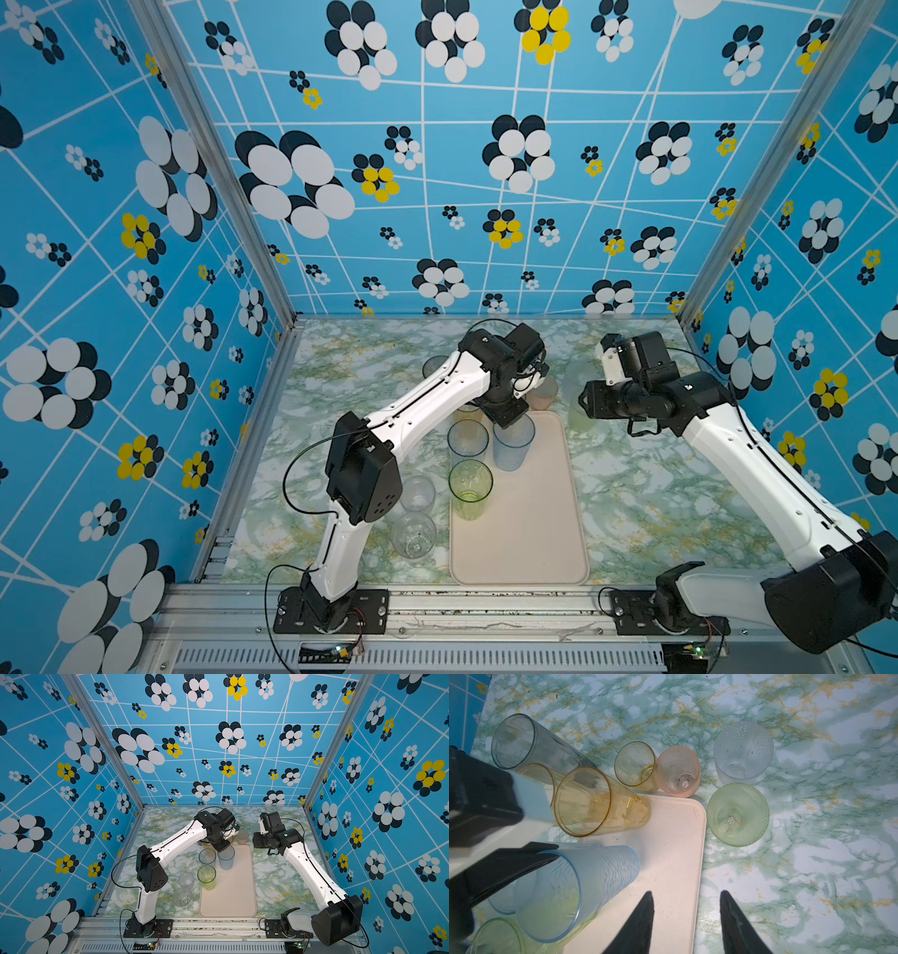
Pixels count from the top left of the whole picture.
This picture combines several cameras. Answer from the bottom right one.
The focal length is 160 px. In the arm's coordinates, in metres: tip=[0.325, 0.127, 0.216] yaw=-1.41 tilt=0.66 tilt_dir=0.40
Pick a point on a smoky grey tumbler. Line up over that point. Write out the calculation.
Smoky grey tumbler: pixel (519, 741)
Where the gripper would land: (704, 857)
Gap right in the picture ≈ -0.300 m
Gap up in the picture ≈ 0.183 m
Picture right, in the arm's axes = (cos(yaw), sin(yaw)) = (cos(-1.41), sin(-1.41)) = (0.160, -0.987)
Picture up, in the arm's axes = (-sin(yaw), cos(yaw)) = (0.987, 0.160)
Move = gap right × picture right + gap up × picture up = -0.300 × (0.160, -0.987) + 0.183 × (0.987, 0.160) = (0.133, 0.325) m
Target = tip + move = (0.325, 0.127) + (0.133, 0.325) = (0.458, 0.452) m
Length of the move = √(0.133² + 0.325²) = 0.351 m
Already lined up (within 0.02 m)? 0.351 ≥ 0.02, so no
